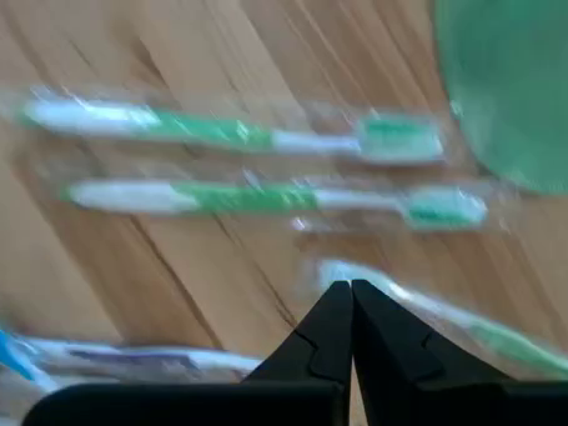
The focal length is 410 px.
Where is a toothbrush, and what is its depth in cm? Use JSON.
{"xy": [436, 206], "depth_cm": 15.1}
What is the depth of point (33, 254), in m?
0.190
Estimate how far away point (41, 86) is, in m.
0.175
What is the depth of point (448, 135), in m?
0.152
